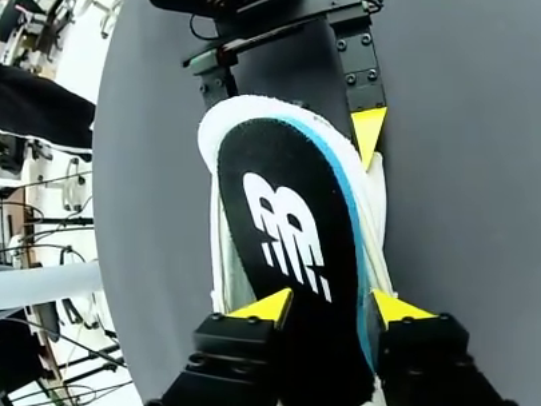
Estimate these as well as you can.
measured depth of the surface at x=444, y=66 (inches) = 6.2
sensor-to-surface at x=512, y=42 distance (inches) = 5.1
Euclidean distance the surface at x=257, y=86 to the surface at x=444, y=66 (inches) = 6.0
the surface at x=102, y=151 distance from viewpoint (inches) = 13.1
